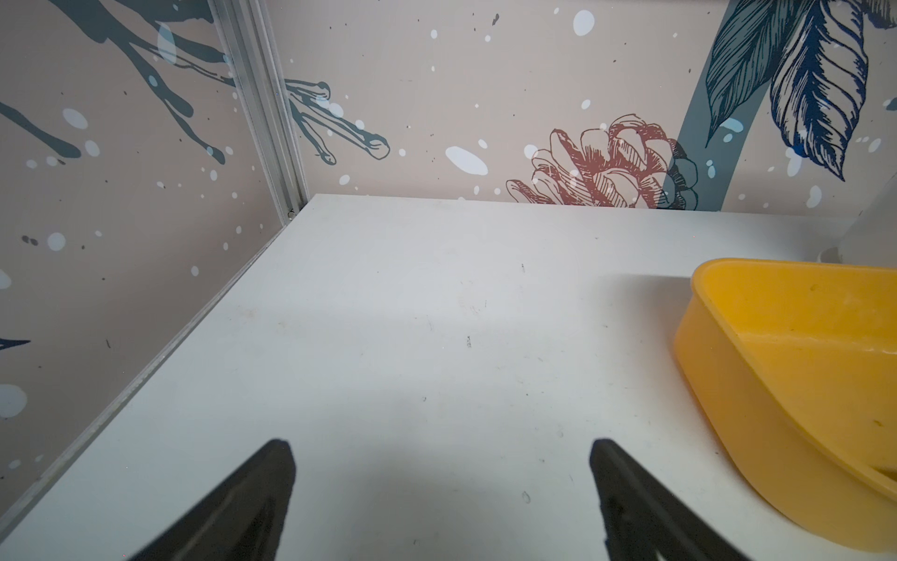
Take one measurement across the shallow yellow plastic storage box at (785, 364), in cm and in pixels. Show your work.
Actual span ≈ 16.0 cm
Endpoints: (785, 262), (785, 515)
Span in pixels = 515 - 262 = 253 px
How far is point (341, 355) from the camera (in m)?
0.252
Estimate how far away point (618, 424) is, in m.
0.208
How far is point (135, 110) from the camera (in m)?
0.274
